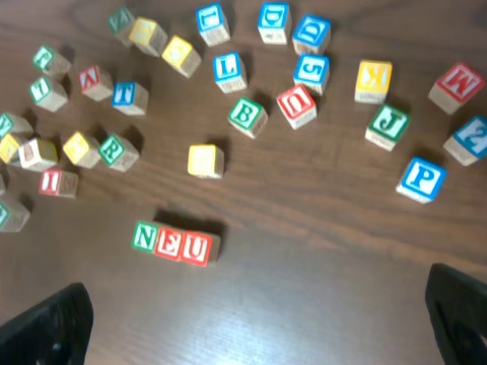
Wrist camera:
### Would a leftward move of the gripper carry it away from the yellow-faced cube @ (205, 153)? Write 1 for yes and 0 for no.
0

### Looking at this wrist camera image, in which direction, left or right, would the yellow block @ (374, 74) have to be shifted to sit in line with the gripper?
Left.

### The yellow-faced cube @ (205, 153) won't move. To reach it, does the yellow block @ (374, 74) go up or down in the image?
Down.

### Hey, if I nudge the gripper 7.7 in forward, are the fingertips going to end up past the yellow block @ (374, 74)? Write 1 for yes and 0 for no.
0

